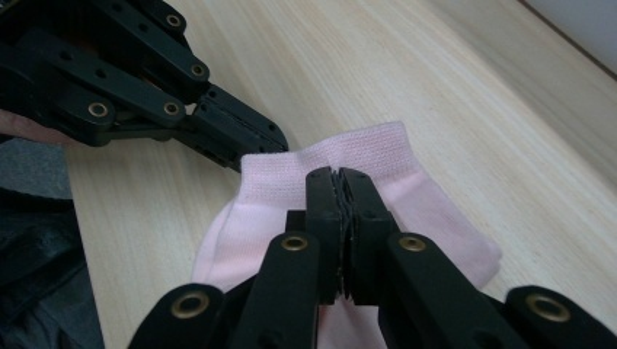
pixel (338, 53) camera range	6.8 in
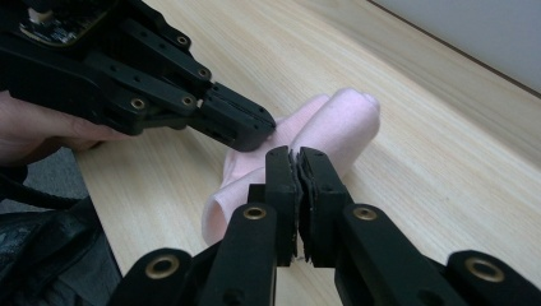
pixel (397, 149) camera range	6.5 in
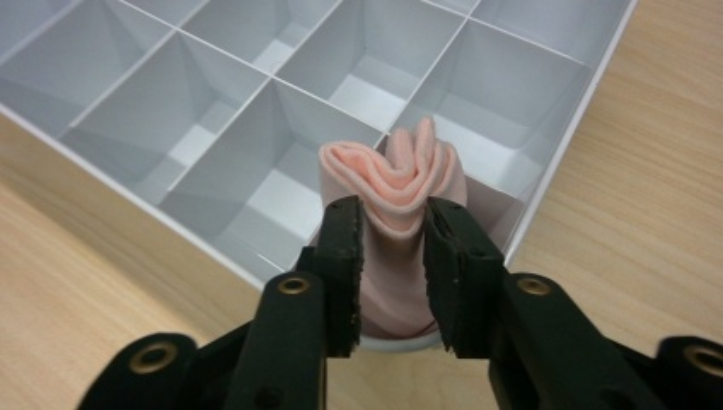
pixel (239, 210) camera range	8.1 in
